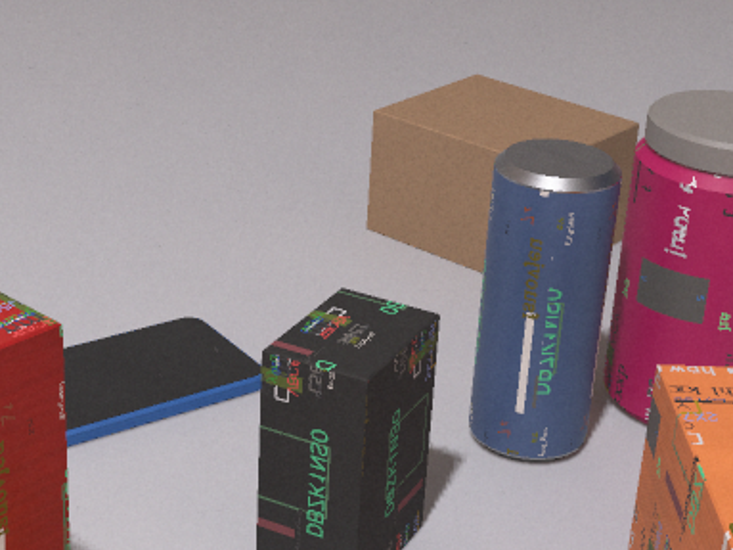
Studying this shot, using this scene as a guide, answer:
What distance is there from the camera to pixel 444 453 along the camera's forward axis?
698 millimetres

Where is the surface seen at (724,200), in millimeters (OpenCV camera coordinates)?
(150, -31, 667)

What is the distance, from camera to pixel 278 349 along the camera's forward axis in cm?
56.9

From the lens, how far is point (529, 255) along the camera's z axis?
2.133 feet

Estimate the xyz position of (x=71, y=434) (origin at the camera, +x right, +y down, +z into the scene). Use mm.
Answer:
(-127, 68, 682)

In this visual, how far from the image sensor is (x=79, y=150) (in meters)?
1.001

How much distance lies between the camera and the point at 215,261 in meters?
0.864

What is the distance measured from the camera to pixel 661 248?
0.690 metres

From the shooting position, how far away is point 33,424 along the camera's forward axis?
1.476ft

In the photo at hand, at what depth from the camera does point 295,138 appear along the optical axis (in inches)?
40.97

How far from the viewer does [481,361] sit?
0.688 m
